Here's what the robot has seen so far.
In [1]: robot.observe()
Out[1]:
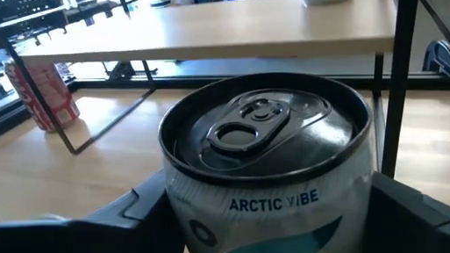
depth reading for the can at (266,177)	6.2 centimeters
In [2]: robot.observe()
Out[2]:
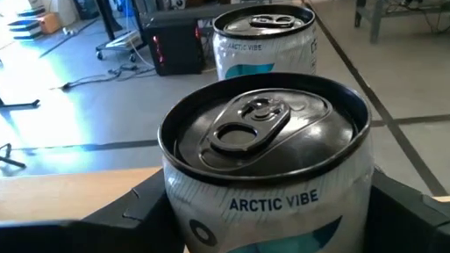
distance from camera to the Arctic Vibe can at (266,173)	6.8 centimeters
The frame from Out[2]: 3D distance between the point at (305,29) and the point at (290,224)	10.4 centimeters
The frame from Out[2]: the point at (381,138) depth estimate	174.7 centimeters
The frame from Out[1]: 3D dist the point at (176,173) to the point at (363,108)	5.3 centimeters
